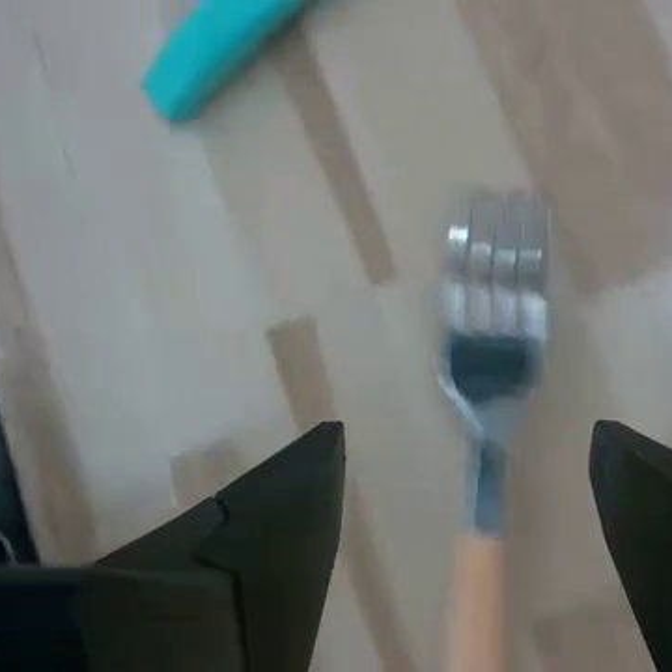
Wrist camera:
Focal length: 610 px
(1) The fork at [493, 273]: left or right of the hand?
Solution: right
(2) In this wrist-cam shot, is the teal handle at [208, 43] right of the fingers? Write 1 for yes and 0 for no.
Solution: 0
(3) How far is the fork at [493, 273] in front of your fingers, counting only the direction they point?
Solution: roughly 2.7 in
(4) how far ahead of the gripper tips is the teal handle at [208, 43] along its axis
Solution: roughly 4.0 in
